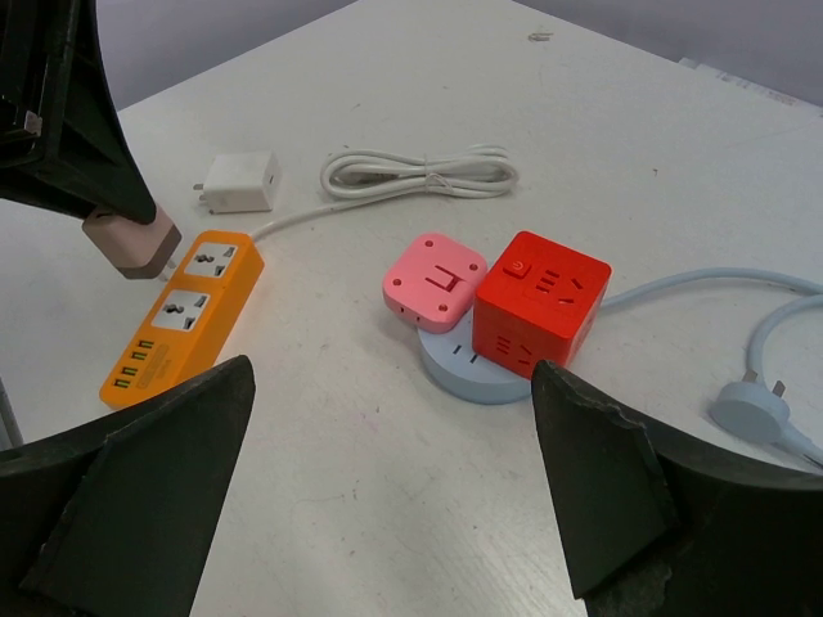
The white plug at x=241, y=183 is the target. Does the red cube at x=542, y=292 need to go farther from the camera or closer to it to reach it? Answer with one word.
farther
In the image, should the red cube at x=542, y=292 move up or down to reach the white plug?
up
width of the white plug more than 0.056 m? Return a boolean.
true
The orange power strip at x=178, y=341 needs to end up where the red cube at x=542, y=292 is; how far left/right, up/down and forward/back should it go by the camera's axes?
right 0.234 m / up 0.031 m / back 0.075 m
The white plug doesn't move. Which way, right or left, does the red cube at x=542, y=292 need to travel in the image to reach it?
left
